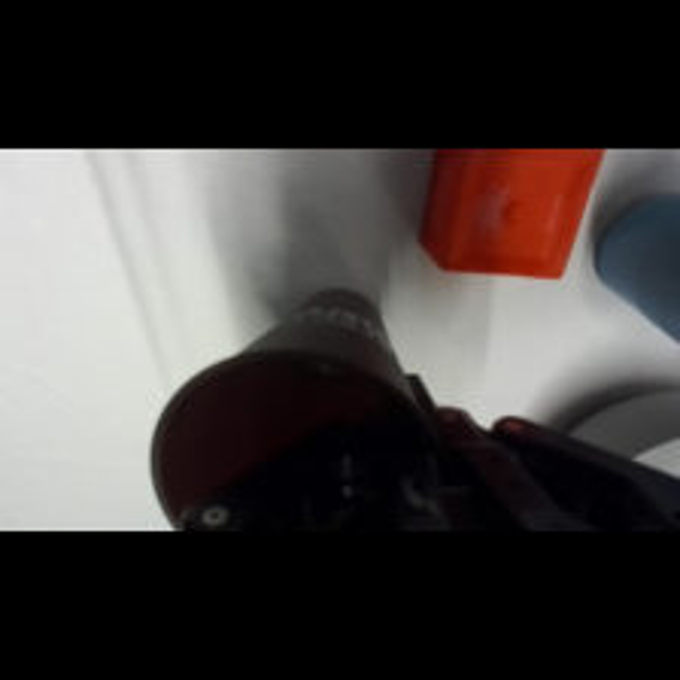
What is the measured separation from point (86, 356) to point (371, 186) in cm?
21.3

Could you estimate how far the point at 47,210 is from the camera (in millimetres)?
205

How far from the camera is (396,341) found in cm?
23.6

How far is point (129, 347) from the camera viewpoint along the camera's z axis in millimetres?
240

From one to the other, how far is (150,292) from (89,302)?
0.04 metres

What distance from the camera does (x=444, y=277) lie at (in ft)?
0.72

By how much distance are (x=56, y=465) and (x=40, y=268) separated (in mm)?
160

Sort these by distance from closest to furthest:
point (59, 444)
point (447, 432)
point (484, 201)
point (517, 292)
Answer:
point (447, 432) → point (484, 201) → point (517, 292) → point (59, 444)

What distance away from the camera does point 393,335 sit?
9.23 inches

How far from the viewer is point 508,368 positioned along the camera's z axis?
24.4 cm

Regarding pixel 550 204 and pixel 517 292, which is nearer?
pixel 550 204

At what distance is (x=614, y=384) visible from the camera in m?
0.25

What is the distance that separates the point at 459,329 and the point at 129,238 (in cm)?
20.5

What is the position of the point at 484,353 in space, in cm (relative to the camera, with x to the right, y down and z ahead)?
(9.3, 0.6, 23.9)

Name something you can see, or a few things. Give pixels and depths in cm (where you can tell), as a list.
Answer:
- red block (508,214): 15.6 cm
- grey bowl (645,417): 21.3 cm
- short blue cup (645,250): 17.3 cm
- brown cup (280,417)

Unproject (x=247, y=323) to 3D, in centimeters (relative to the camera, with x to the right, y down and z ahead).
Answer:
(-5.9, -1.4, 23.2)

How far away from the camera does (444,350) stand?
0.24 meters

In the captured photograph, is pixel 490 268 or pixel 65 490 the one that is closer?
pixel 490 268
